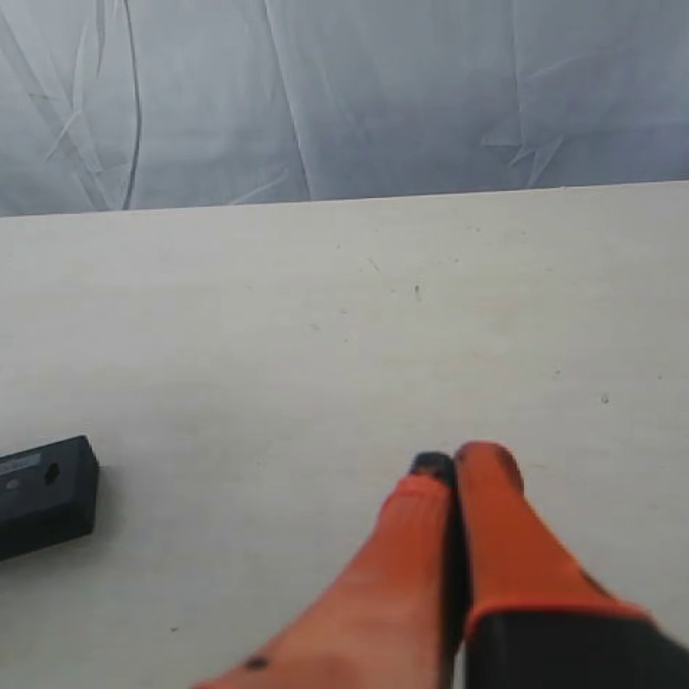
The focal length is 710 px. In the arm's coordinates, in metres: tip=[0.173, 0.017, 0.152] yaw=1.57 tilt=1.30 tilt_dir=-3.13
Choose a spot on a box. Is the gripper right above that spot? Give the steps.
Box: at (36, 497)
Going straight down, the gripper lands: below the picture
Gap right in the picture ≈ -0.207 m
Gap up in the picture ≈ 0.153 m
Picture right, in the arm's axes = (cos(yaw), sin(yaw)) = (cos(1.57), sin(1.57)) = (0.001, 1.000)
Picture up, in the arm's axes = (-sin(yaw), cos(yaw)) = (-1.000, 0.001)
Move = gap right × picture right + gap up × picture up = -0.207 × (0.001, 1.000) + 0.153 × (-1.000, 0.001) = (-0.153, -0.207) m
New position = tip + move = (0.173, 0.017) + (-0.153, -0.207) = (0.020, -0.190) m
Length of the move = √((-0.153)² + (-0.207)²) = 0.257 m
Lined up (within 0.02 m)? 0.257 ≥ 0.02, so no
